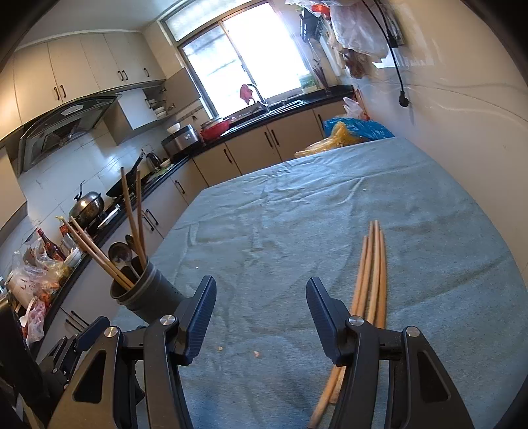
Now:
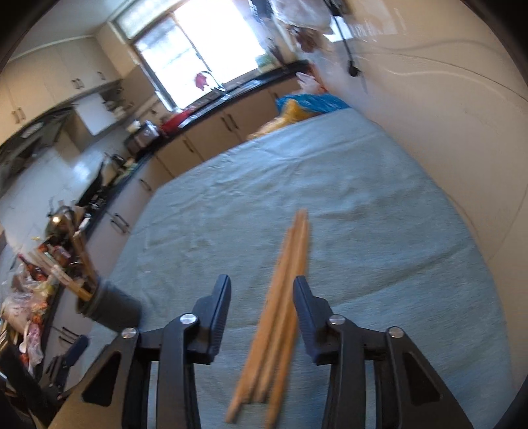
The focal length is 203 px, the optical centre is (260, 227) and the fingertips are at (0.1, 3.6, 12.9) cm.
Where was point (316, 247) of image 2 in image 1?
[392, 254]
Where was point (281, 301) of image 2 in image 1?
[367, 301]
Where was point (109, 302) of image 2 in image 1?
[155, 293]
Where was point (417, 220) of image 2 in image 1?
[470, 236]
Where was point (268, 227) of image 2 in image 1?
[343, 234]
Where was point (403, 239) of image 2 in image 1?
[461, 251]
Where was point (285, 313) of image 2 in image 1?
[373, 312]
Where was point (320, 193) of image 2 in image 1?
[388, 209]
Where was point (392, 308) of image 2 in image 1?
[459, 304]
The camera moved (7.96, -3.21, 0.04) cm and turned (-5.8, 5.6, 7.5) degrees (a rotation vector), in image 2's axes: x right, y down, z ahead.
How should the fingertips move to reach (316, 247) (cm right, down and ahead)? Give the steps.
Match in image 1: (392, 254)
Lens distortion: too large to triangulate
Depth by eye ≈ 22.9 cm
Right of the camera ≈ 6.5 cm
Down from the camera ≈ 2.3 cm
Offset = (right, down, depth) - fingertips = (6.5, 2.3, 22.9) - (0.1, 3.6, 12.9) = (6.4, -1.3, 10.0) cm
Would closing now pinch that exact spot? no
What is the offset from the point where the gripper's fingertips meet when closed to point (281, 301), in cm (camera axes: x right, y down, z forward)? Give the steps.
Match in image 1: (367, 301)
Lens distortion: too large to triangulate
Depth by eye ≈ 19.6 cm
Right of the camera ≈ 2.2 cm
Down from the camera ≈ 7.5 cm
Offset = (right, down, depth) - fingertips = (2.2, 7.5, 19.6) - (0.1, 3.6, 12.9) = (2.1, 3.9, 6.7) cm
Would closing now pinch that exact spot? no
